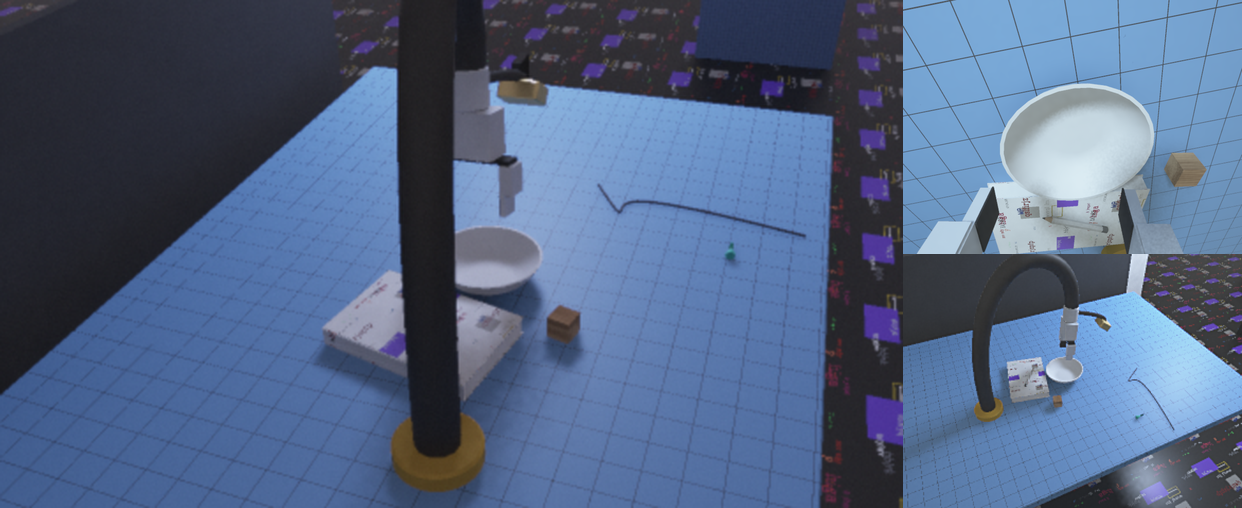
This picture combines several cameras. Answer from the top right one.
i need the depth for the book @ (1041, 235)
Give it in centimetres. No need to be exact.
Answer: About 29 centimetres
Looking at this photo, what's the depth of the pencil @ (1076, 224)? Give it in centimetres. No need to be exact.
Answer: About 27 centimetres
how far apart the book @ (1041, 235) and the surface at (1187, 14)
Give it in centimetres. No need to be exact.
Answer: About 29 centimetres
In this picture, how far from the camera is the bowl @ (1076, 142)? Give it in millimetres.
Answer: About 223 millimetres
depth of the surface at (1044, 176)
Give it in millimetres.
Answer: About 227 millimetres
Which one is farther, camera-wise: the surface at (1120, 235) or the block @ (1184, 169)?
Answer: The surface at (1120, 235)
